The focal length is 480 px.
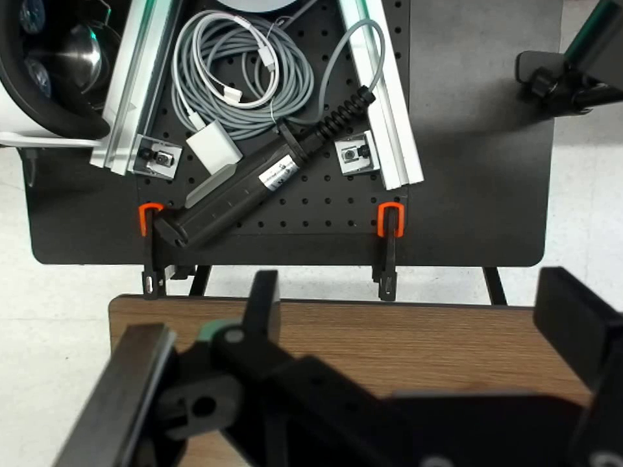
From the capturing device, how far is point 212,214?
51.3 centimetres

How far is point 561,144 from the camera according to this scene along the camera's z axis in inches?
46.53

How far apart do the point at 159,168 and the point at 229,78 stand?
12.8 cm

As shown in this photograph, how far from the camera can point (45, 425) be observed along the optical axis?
1.56 m

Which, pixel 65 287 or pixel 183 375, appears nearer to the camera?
pixel 183 375

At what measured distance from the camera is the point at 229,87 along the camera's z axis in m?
0.51

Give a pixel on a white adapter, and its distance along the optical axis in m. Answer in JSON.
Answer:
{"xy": [213, 148], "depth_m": 0.514}

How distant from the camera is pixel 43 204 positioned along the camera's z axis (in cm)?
58.4

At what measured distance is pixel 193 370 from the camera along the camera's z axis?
0.11m

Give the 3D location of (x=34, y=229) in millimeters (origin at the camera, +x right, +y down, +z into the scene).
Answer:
(-335, -4, 593)

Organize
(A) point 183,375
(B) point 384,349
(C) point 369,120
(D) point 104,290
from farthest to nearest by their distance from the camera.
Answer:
(D) point 104,290 → (B) point 384,349 → (C) point 369,120 → (A) point 183,375

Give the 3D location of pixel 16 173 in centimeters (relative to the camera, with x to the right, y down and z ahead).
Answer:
(-84.1, -17.2, 140.1)

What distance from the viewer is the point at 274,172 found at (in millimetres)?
494

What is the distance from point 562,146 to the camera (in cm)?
118.3

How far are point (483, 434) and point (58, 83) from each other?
0.51 meters

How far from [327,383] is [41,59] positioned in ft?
1.67

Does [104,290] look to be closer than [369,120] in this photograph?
No

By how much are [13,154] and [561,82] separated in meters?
1.43

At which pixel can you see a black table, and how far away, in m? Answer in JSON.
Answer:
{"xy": [479, 195], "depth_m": 0.530}
